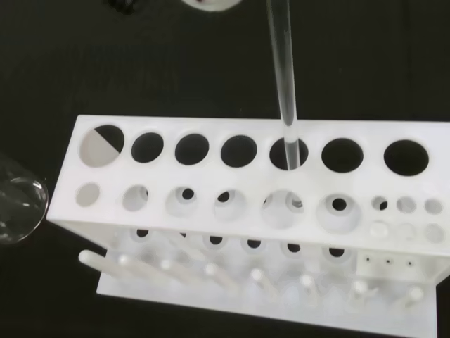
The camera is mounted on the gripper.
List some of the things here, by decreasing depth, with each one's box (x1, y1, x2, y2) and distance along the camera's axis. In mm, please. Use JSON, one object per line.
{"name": "clear glass beaker", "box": [0, 153, 49, 244], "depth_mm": 339}
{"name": "white test tube rack", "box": [47, 116, 450, 337], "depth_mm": 234}

